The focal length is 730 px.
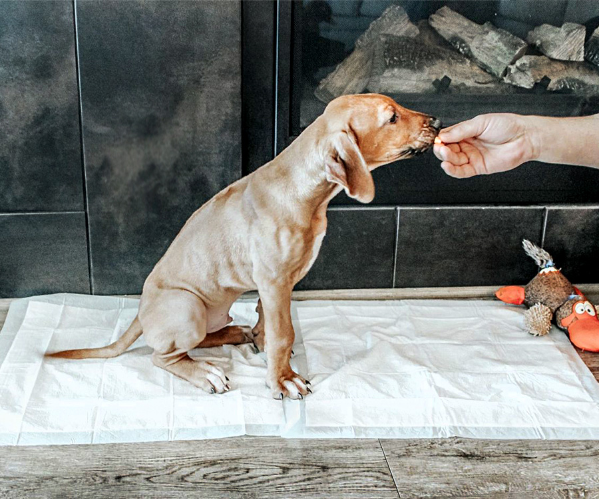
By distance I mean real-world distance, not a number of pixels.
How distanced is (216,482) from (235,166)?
125cm

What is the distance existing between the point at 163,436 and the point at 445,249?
56.6 inches

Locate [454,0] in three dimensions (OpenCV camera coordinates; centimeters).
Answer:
(56, -91, 266)

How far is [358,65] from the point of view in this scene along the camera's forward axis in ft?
8.81

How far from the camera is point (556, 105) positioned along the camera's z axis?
281cm

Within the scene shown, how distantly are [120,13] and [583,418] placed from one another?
194 centimetres

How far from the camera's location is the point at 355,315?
2.66 meters

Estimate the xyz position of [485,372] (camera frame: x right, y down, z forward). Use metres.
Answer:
(0.58, 0.39, 2.29)

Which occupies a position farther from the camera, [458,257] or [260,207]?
[458,257]

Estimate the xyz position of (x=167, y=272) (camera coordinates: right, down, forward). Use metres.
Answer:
(-0.40, 0.07, 2.20)

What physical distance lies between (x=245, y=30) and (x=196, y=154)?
47cm

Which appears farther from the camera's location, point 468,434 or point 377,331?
point 377,331

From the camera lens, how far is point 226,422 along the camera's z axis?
2008 millimetres

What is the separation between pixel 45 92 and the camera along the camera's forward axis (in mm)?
2521

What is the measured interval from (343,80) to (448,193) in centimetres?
61

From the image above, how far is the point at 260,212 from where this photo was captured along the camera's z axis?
6.81 feet

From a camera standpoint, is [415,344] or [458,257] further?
[458,257]

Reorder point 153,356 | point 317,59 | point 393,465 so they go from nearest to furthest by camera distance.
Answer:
1. point 393,465
2. point 153,356
3. point 317,59

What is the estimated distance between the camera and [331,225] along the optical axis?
9.30 feet

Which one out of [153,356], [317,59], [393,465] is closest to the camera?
[393,465]

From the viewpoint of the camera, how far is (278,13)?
2.56 meters

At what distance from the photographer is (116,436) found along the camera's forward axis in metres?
1.95

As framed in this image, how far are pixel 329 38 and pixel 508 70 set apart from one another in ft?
2.30
